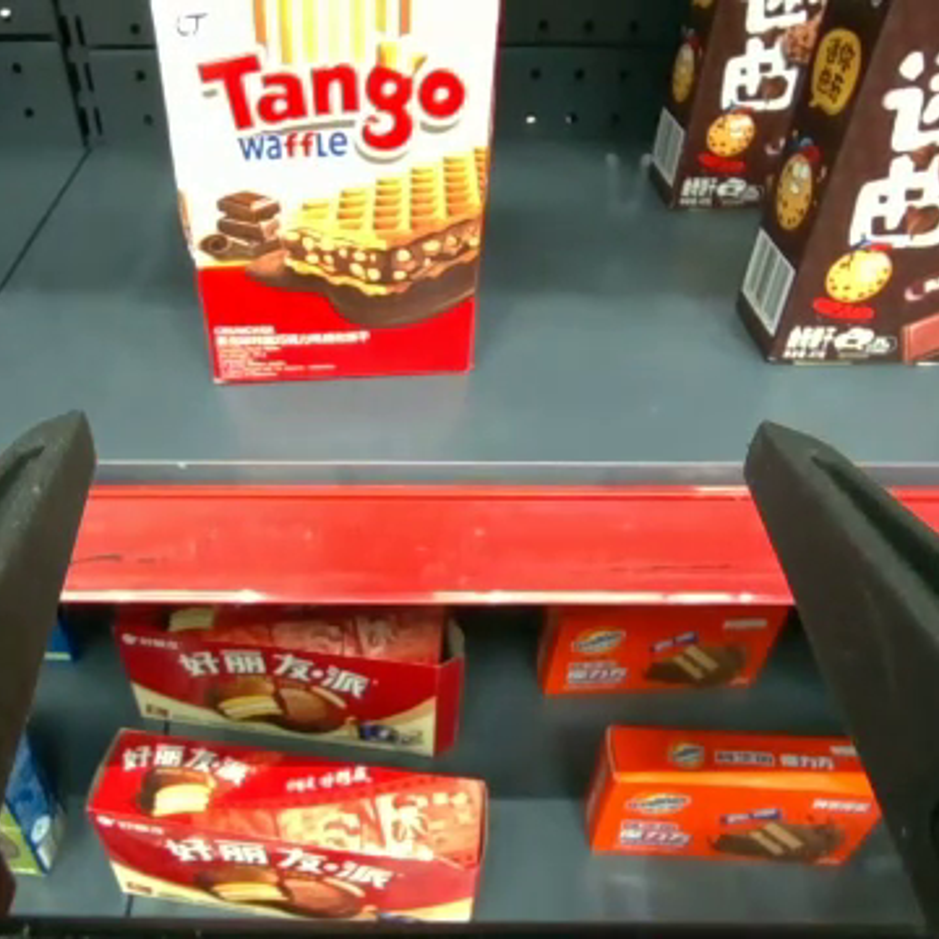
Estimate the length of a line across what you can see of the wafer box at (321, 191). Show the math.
Real span ~ 10.6 cm
Edges: (178, 191), (489, 191)
Span in pixels = 489 - 178 = 311 px
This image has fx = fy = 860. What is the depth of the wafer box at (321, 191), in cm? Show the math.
Depth = focal length * real span / span in pixels = 860 * 10.6 / 311 = 29.3 cm
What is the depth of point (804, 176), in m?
0.308
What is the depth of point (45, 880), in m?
0.578
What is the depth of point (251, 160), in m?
0.275
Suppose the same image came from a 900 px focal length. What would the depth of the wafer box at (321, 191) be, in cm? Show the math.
Depth = focal length * real span / span in pixels = 900 * 10.6 / 311 = 30.7 cm
